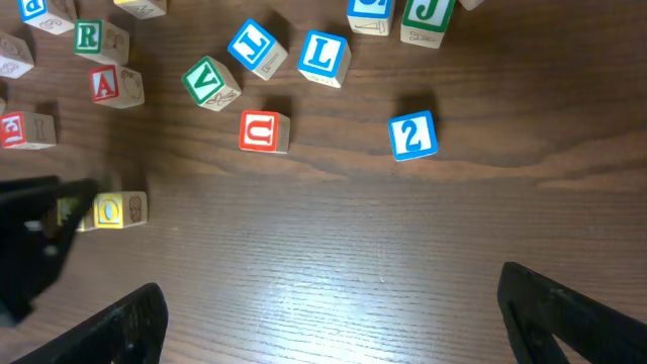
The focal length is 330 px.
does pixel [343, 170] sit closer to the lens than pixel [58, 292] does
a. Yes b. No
a
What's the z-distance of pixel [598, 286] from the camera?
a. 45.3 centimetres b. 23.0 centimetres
b
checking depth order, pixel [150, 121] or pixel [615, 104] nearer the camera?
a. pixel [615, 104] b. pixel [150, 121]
a
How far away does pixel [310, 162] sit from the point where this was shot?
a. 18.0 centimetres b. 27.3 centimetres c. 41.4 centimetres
b
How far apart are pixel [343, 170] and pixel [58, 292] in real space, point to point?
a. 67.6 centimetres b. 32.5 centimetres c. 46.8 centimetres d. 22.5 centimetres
b
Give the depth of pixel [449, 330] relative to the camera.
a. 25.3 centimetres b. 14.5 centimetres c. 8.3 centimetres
a
